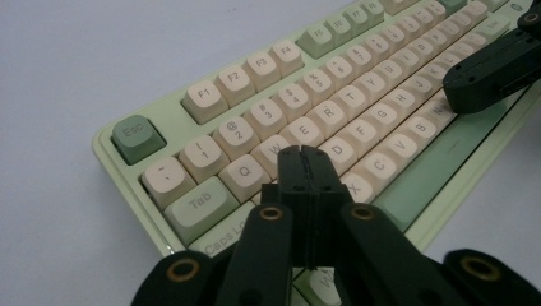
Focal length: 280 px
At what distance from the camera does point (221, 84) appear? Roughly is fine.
Around 6 inches.
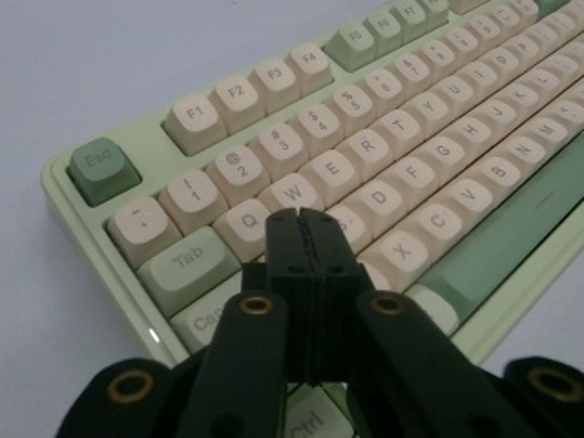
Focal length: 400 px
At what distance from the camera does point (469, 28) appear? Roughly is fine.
Around 8 inches.
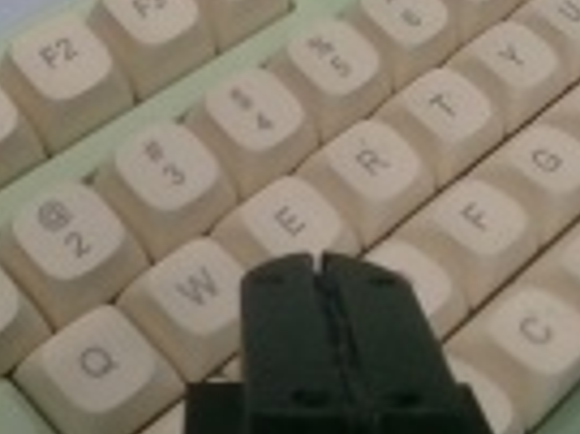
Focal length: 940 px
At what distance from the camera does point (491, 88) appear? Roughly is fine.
Around 7 inches.
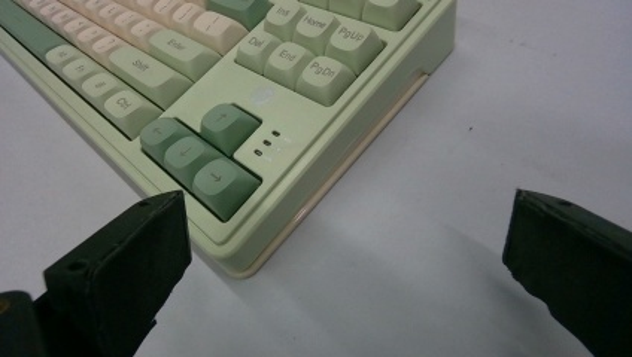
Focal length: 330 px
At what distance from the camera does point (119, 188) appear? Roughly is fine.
Around 6 inches.
